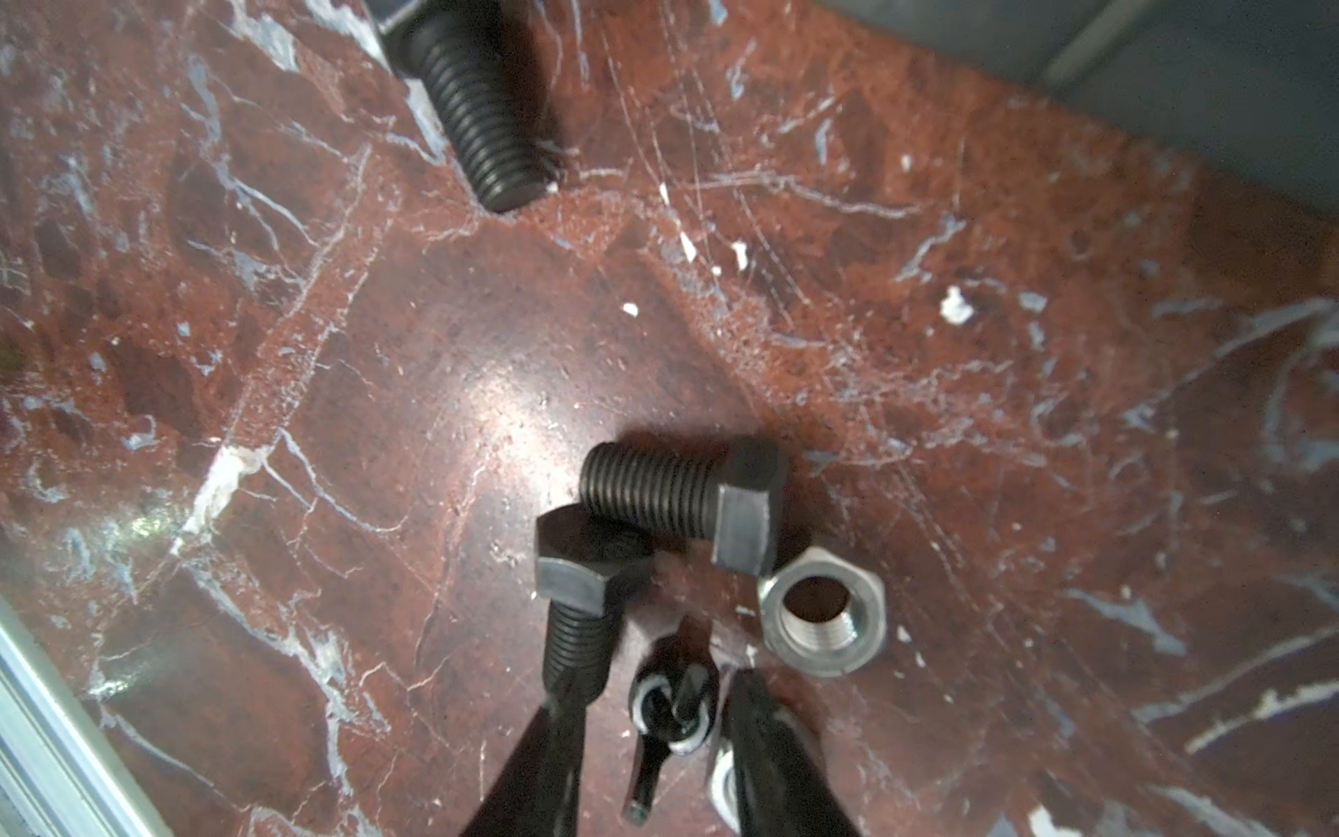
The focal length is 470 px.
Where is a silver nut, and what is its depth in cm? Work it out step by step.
Pixel: (834, 646)
Edges: (819, 545), (826, 676)
Size in the image = √((826 - 819)² + (676 - 545)²) = 131 px
Real size ≈ 2.5 cm
Distance from the camera = focal length · real size / size in the image = 470 · 2.5 / 131 = 9.0 cm
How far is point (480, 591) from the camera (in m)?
0.125
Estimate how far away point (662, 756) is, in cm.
10.9
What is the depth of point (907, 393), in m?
0.095
